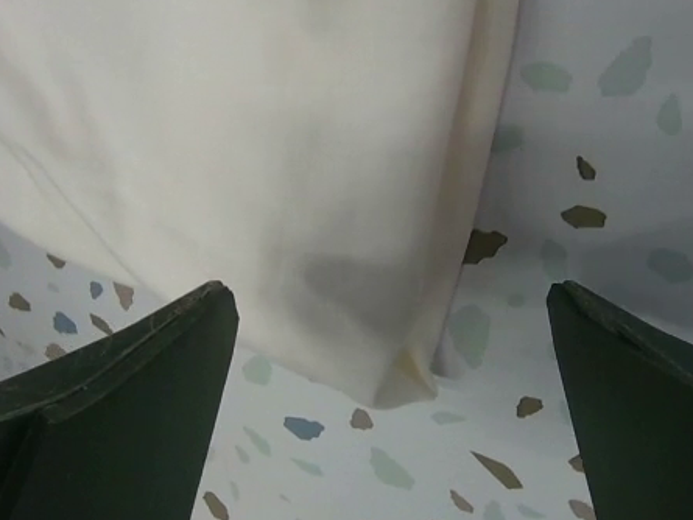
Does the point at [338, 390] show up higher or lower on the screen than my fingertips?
Lower
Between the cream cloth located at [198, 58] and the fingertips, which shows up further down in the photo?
The fingertips
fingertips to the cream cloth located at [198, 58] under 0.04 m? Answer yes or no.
No
